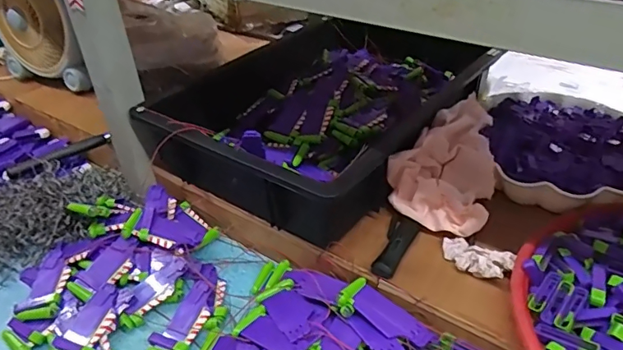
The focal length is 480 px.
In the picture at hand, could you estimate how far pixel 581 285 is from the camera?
41.3 cm

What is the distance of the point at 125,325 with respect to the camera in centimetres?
50.4

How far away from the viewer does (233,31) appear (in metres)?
1.048

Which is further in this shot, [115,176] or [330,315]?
[115,176]

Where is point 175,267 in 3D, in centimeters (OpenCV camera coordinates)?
(-15.4, 10.5, 54.3)

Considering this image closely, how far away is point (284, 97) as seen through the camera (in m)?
0.706

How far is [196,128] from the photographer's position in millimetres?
536

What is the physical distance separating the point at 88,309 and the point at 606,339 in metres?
0.483

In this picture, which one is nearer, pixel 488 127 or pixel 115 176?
pixel 488 127

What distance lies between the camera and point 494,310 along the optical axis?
43.4 centimetres

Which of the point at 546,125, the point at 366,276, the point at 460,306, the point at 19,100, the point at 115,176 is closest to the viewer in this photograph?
the point at 460,306

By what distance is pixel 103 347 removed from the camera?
480 mm

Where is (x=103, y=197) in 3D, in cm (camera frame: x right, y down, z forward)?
(-27.2, 3.0, 62.6)

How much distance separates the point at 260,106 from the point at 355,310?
0.362 meters

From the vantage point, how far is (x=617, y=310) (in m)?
0.394

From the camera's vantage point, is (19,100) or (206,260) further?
(19,100)

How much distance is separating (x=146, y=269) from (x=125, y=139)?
17.8 centimetres

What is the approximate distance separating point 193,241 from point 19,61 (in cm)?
57.9

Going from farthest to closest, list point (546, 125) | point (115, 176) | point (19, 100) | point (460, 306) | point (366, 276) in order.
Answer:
point (19, 100), point (115, 176), point (546, 125), point (366, 276), point (460, 306)

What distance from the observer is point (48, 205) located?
0.604m

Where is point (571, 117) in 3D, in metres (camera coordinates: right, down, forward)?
(0.319, -0.070, 0.587)

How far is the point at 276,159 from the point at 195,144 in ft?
0.351

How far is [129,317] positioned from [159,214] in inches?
5.29
